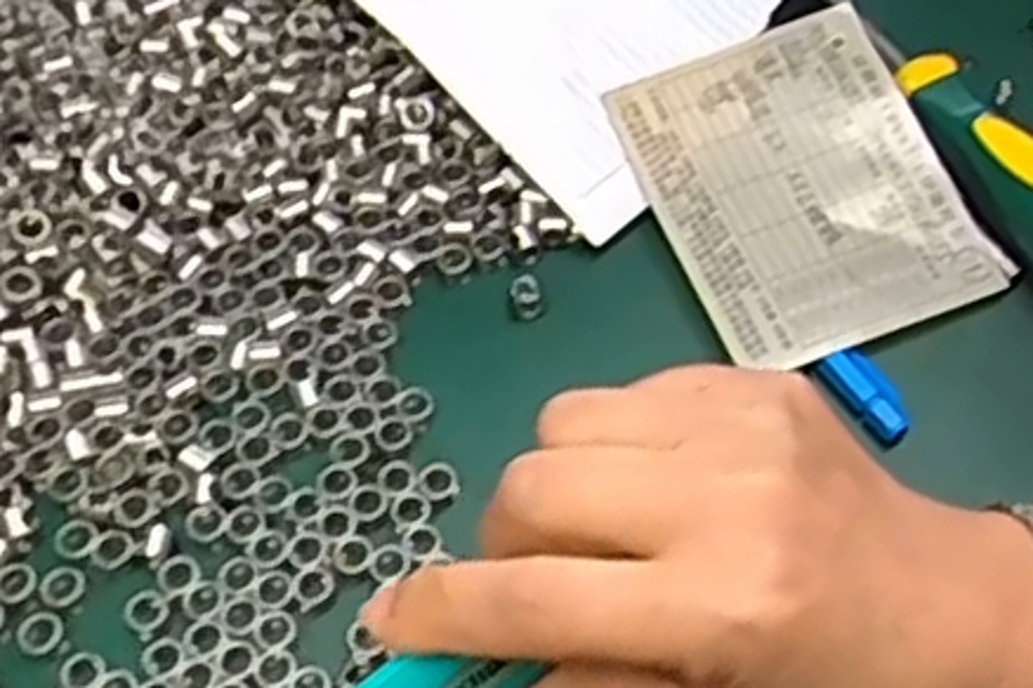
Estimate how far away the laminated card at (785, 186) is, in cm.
42.0
